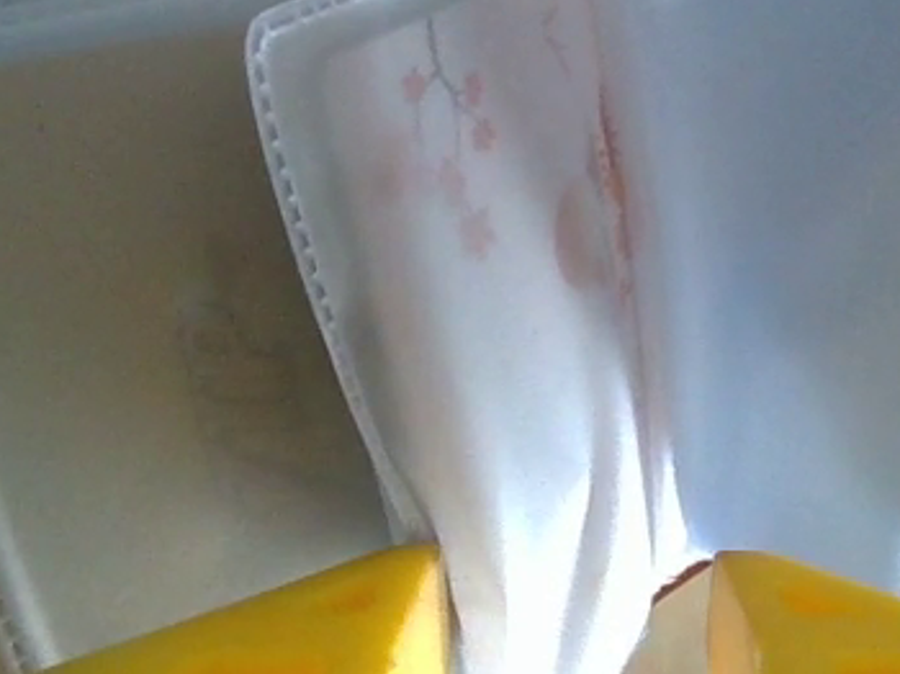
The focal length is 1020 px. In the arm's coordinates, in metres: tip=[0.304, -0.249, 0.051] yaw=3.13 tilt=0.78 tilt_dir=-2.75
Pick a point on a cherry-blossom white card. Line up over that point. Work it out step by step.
Cherry-blossom white card: pixel (513, 273)
Going straight down, the gripper lands at: (528, 568)
Offset right in the image ≈ 0.000 m
Offset up in the image ≈ 0.029 m
Image right, in the arm's axes = (cos(yaw), sin(yaw)) = (cos(3.13), sin(3.13)) = (-1.000, 0.012)
Image up, in the arm's axes = (-sin(yaw), cos(yaw)) = (-0.012, -1.000)
Move = offset right × image right + offset up × image up = 0.000 × (-1.000, 0.012) + 0.029 × (-0.012, -1.000) = (0.000, -0.029) m
Target = tip + move = (0.304, -0.249) + (0.000, -0.029) = (0.304, -0.278) m
Length of the move = √(0.000² + (-0.029)²) = 0.029 m
Lined up already (within 0.02 m)? 0.029 ≥ 0.02, so no
